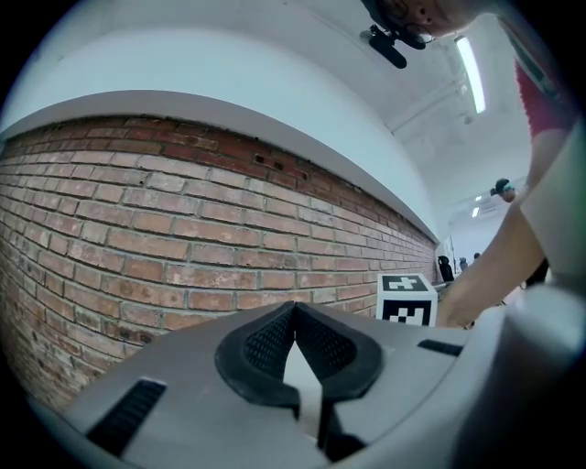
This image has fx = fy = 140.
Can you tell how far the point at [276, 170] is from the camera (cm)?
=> 49.4
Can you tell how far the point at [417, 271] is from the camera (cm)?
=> 112.7
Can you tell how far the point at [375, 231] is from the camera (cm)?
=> 76.7
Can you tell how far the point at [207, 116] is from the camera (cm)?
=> 32.6
